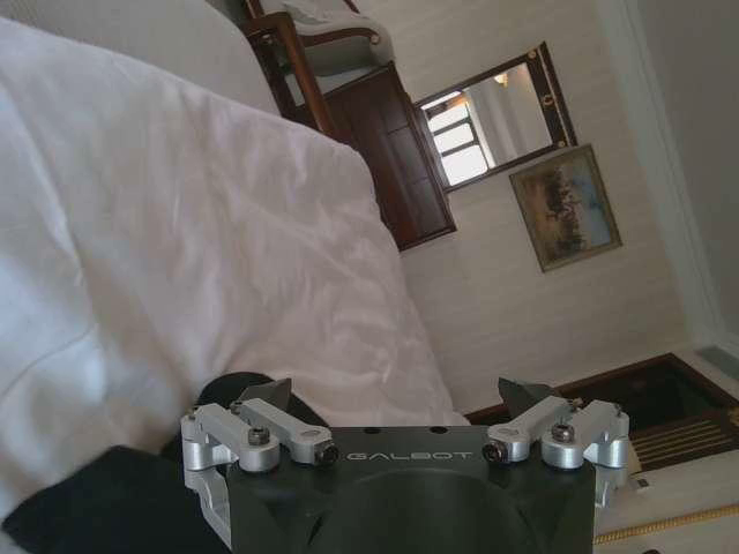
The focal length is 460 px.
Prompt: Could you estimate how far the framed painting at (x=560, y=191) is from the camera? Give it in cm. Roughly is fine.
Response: 329 cm

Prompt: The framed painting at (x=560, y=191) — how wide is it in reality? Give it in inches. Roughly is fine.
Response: 23 in

